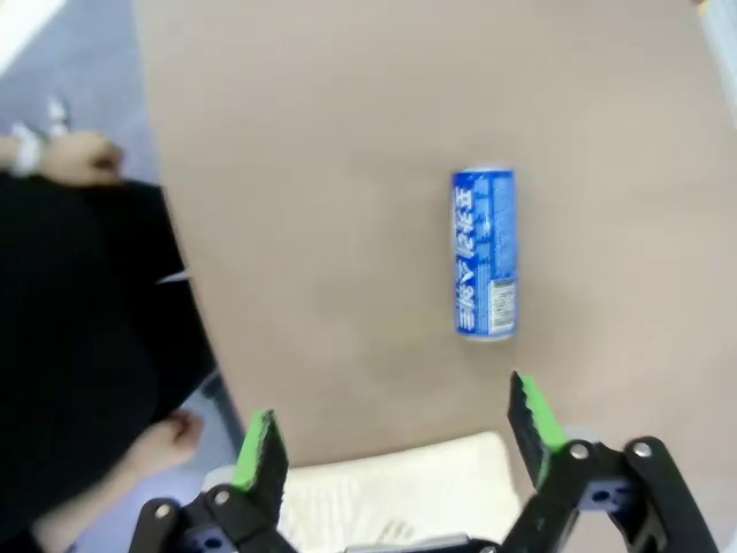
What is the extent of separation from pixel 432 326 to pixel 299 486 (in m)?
0.21

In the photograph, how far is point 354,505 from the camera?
0.34 meters

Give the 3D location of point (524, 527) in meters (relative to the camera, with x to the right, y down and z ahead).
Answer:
(0.030, 0.047, 0.072)

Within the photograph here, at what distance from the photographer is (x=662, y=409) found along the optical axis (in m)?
0.35

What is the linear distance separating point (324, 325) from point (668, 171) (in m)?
0.36

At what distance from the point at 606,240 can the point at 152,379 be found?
506mm

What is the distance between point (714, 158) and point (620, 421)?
0.926 feet

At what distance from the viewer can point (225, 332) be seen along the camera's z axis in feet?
1.36

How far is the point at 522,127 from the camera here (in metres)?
0.33

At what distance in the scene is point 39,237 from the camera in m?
0.31

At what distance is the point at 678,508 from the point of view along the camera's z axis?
66mm

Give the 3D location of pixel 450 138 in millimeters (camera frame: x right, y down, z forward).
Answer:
(65, -138, 340)

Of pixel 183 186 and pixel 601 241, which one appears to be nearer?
pixel 601 241

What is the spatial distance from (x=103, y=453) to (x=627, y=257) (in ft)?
1.84

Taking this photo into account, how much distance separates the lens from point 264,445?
11.6cm

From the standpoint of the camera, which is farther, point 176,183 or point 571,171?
point 176,183

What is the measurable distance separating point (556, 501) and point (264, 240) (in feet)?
1.17

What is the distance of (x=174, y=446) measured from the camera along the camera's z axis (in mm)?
470

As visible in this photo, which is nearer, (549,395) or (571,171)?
(571,171)

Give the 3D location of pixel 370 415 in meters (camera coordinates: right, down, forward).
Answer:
(-0.006, 0.118, 0.404)

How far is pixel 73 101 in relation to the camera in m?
1.20
